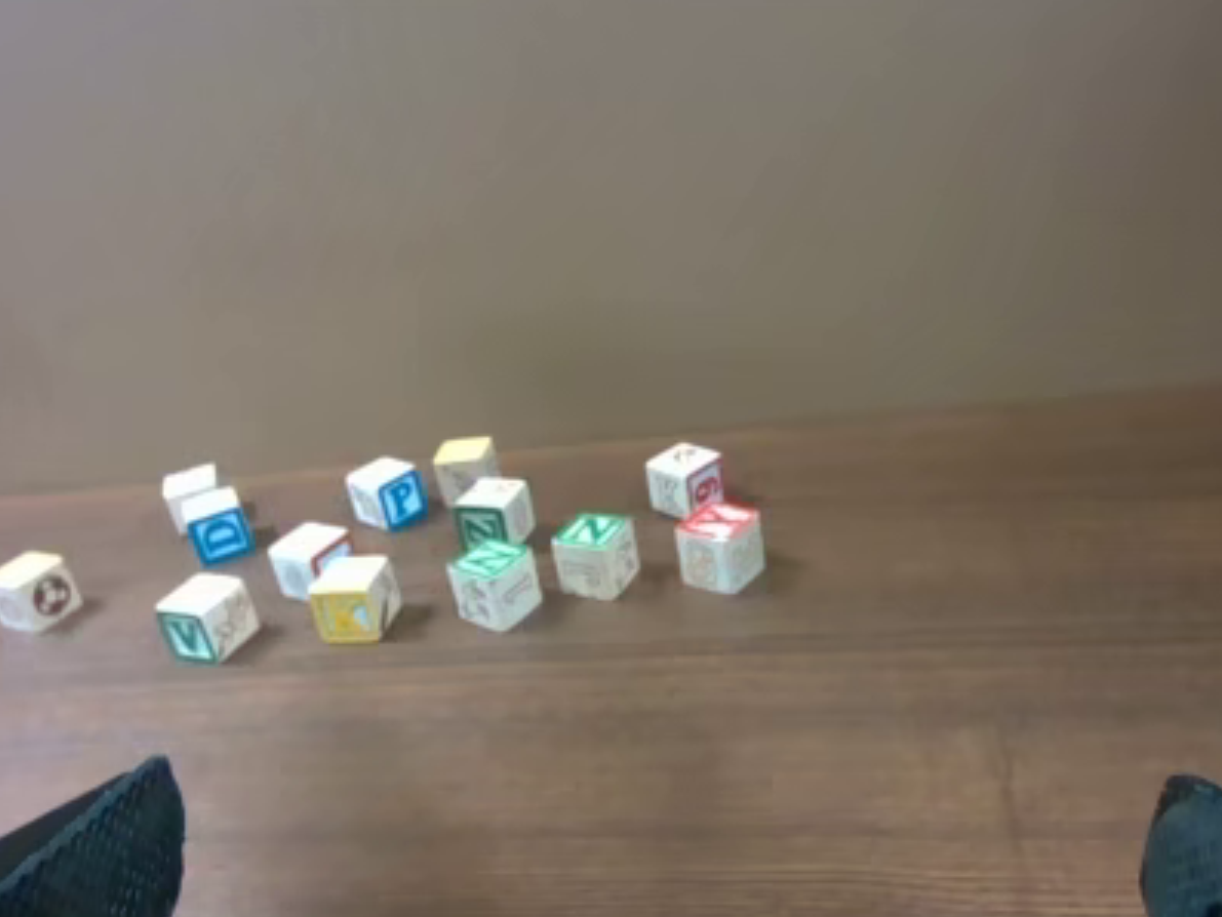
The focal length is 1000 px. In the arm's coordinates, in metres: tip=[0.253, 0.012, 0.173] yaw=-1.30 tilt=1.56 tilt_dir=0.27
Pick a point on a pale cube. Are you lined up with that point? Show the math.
Pale cube: pixel (494, 576)
Where the gripper would land if lowered straight down: below the image
Gap right in the image ~ -0.100 m
Gap up in the image ~ 0.319 m
Image right, in the arm's axes = (cos(yaw), sin(yaw)) = (cos(-1.30), sin(-1.30)) = (0.267, -0.964)
Image up, in the arm's axes = (-sin(yaw), cos(yaw)) = (0.964, 0.267)
Move = gap right * image right + gap up * image up = -0.100 * (0.267, -0.964) + 0.319 * (0.964, 0.267) = (0.281, 0.182) m
Goal = tip + move = (0.253, 0.012) + (0.281, 0.182) = (0.534, 0.194) m
Length of the move = sqrt(0.281**2 + 0.182**2) = 0.335 m
Lined up (within 0.02 m)? 0.335 >= 0.02, so no
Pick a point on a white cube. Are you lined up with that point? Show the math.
White cube: pixel (315, 546)
Where the gripper would land if lowered straight down: below the image
Gap right in the image ~ -0.200 m
Gap up in the image ~ 0.365 m
Image right, in the arm's axes = (cos(yaw), sin(yaw)) = (cos(-1.30), sin(-1.30)) = (0.267, -0.964)
Image up, in the arm's axes = (-sin(yaw), cos(yaw)) = (0.964, 0.267)
Move = gap right * image right + gap up * image up = -0.200 * (0.267, -0.964) + 0.365 * (0.964, 0.267) = (0.298, 0.290) m
Goal = tip + move = (0.253, 0.012) + (0.298, 0.290) = (0.551, 0.302) m
Length of the move = sqrt(0.298**2 + 0.290**2) = 0.416 m
Lined up (within 0.02 m)? 0.416 >= 0.02, so no
